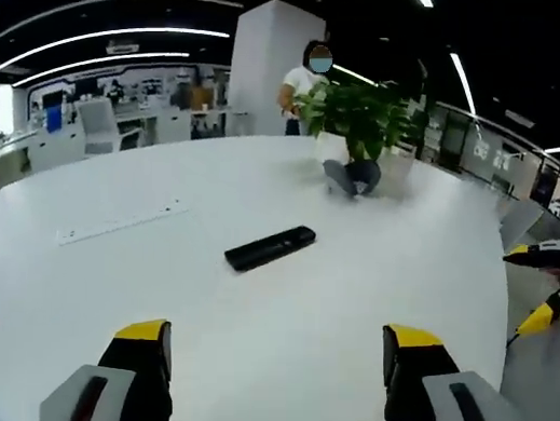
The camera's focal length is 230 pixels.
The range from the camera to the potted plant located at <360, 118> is 0.54 metres.
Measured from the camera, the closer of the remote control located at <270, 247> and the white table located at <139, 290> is the white table.
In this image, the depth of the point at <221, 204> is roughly 0.44 metres.
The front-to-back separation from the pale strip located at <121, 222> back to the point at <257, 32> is 2.07 metres.
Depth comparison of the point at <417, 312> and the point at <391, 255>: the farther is the point at <391, 255>.
